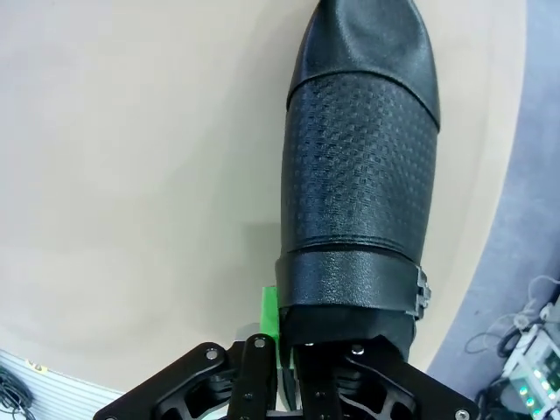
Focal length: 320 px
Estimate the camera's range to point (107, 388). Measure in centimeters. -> 27.9 centimeters
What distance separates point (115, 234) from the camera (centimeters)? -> 20.3 centimeters
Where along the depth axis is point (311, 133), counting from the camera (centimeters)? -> 13.0 centimeters
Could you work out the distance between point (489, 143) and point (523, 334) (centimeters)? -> 197.0 centimeters
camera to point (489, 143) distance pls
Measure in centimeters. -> 17.7 centimeters
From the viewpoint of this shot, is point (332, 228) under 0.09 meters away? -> no
